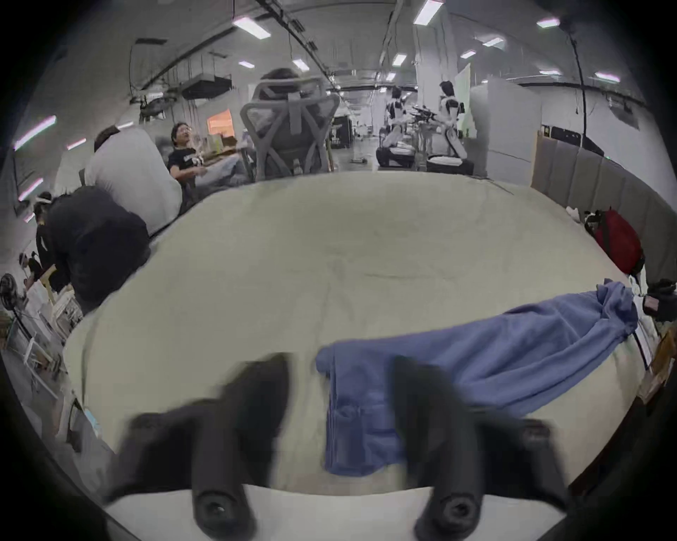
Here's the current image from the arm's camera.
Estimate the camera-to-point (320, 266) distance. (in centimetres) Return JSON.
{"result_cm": 33.2}
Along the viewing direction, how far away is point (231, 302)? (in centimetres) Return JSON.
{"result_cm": 28.4}
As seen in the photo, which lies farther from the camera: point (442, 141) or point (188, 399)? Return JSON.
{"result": "point (442, 141)"}
